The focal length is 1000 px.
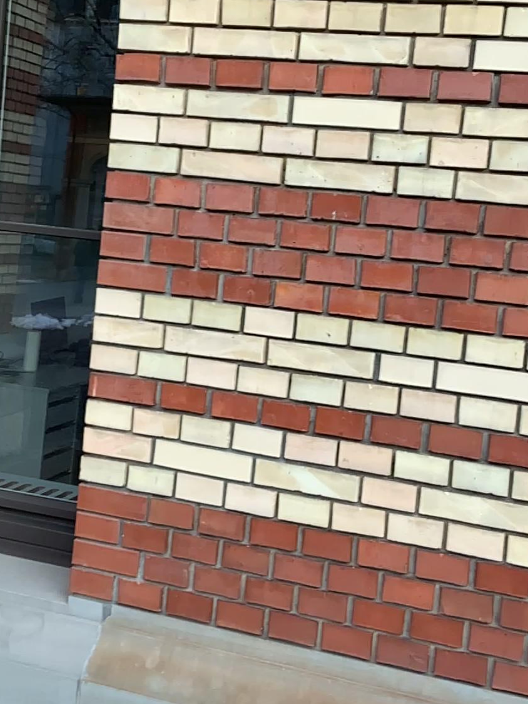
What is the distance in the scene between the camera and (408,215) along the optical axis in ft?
7.17

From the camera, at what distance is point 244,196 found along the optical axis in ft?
7.52

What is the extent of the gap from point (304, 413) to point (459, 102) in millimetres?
773

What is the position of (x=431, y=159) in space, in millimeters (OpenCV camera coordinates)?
(367, -421, 2158)

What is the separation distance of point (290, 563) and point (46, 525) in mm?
776

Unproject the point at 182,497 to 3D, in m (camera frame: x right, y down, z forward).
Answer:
(-0.19, 0.35, 2.42)

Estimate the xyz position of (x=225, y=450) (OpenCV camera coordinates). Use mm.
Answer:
(-91, 231, 2371)

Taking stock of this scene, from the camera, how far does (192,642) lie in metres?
2.42

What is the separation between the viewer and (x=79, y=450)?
2.50 m

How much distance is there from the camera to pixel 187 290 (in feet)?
7.75

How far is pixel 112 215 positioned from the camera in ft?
7.88

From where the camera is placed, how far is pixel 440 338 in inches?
86.2

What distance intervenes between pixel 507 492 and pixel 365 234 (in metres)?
0.64

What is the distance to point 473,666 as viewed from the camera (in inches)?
88.3

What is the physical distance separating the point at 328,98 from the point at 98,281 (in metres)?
0.71

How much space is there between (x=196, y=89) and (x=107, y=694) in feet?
4.73

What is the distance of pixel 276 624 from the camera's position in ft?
7.78
